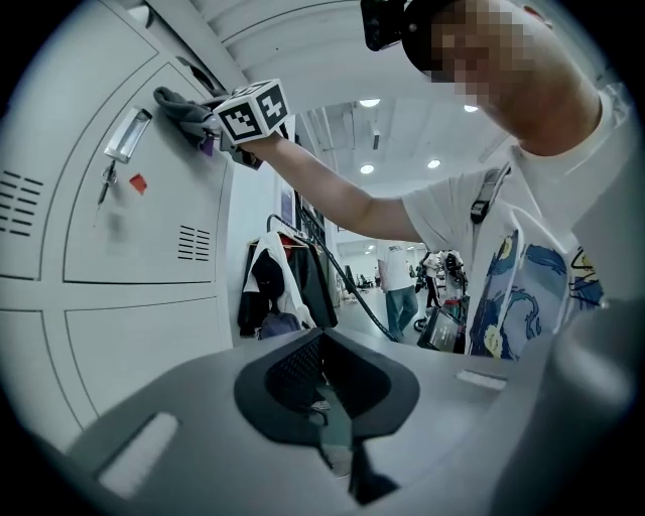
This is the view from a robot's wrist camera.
- closer one (the spot at pixel (315,173), the spot at pixel (315,138)): spot at pixel (315,173)
- the spot at pixel (328,136) depth (from camera) (centimetres): 365
- shallower of the spot at pixel (249,146) and the spot at pixel (311,247): spot at pixel (249,146)
- the spot at pixel (244,187) z-depth (centimetres): 102
- depth at the spot at pixel (284,247) (centimetres): 110
- d(the spot at pixel (315,173), the spot at pixel (311,247)) (centimetres): 96
- the spot at pixel (315,138)–the spot at pixel (244,187) distance (centimetres): 392
